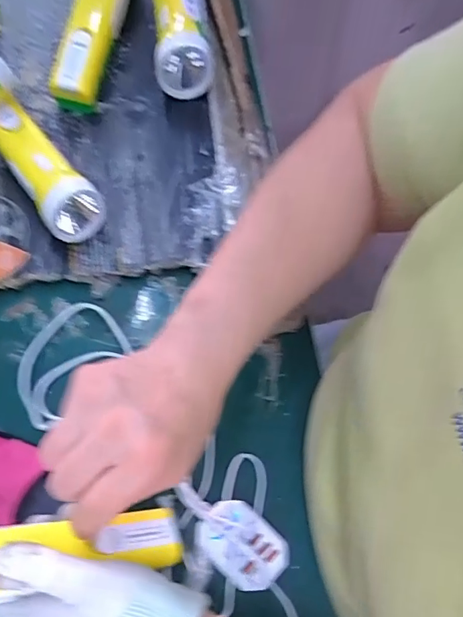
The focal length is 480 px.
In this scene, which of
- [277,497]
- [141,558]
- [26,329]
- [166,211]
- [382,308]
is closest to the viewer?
[141,558]

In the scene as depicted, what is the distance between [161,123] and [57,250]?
0.169 meters

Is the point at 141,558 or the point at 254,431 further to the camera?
the point at 254,431

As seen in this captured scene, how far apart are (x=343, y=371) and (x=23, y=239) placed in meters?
0.325

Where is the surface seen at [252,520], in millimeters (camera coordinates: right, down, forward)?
(17, 173, 359)

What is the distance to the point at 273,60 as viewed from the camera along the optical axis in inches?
68.74

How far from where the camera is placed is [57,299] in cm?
46.5

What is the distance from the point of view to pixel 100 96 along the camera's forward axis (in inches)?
21.84

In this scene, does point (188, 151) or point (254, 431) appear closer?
point (254, 431)

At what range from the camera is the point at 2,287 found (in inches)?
18.06

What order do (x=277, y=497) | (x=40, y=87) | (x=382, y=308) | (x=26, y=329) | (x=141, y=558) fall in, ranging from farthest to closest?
(x=40, y=87) > (x=26, y=329) > (x=277, y=497) > (x=382, y=308) > (x=141, y=558)

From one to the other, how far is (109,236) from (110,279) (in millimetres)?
41

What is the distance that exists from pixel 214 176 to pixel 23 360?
10.11 inches

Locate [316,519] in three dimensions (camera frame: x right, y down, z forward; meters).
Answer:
(0.070, 0.173, 0.363)

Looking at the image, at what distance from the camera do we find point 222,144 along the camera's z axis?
54.2 centimetres

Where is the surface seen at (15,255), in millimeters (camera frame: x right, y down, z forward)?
(-205, -42, 470)

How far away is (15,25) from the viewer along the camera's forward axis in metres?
0.590

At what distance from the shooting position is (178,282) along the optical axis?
1.575 feet

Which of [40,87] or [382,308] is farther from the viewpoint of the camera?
[40,87]

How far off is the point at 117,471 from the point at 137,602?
0.076 metres

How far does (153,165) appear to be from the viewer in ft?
1.734

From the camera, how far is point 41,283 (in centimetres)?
46.7

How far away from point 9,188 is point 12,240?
2.27 inches
